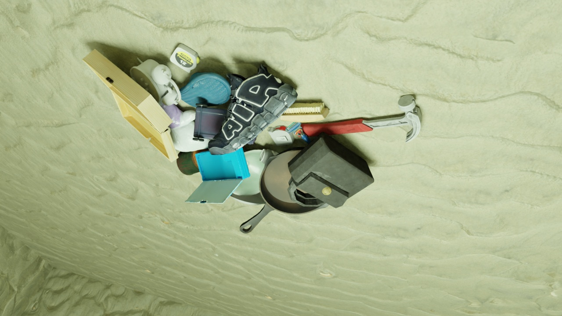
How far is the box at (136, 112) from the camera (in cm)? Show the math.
Edge pixels: (83, 57), (172, 141)
Physical size across the line of sight ≈ 32.5 cm
Size in pixels = sqrt((172 - 83)^2 + (141 - 57)^2) = 122 px
Focal length ≈ 400 px
Depth = focal length * physical size / size in pixels = 400 * 32.5 / 122 = 106.6 cm
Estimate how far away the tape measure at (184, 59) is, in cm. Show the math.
Edge pixels: (173, 50), (196, 65)
Physical size across the line of sight ≈ 6.7 cm
Size in pixels = sqrt((196 - 173)^2 + (65 - 50)^2) = 27 px
Depth = focal length * physical size / size in pixels = 400 * 6.7 / 27 = 99.3 cm
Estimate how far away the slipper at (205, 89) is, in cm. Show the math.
Edge pixels: (179, 89), (230, 89)
Physical size across the line of sight ≈ 13.1 cm
Size in pixels = 230 - 179 = 51 px
Depth = focal length * physical size / size in pixels = 400 * 13.1 / 51 = 102.7 cm
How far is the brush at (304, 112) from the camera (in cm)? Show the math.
Edge pixels: (281, 115), (328, 114)
Physical size across the line of sight ≈ 11.6 cm
Size in pixels = sqrt((328 - 281)^2 + (115 - 114)^2) = 47 px
Depth = focal length * physical size / size in pixels = 400 * 11.6 / 47 = 98.7 cm
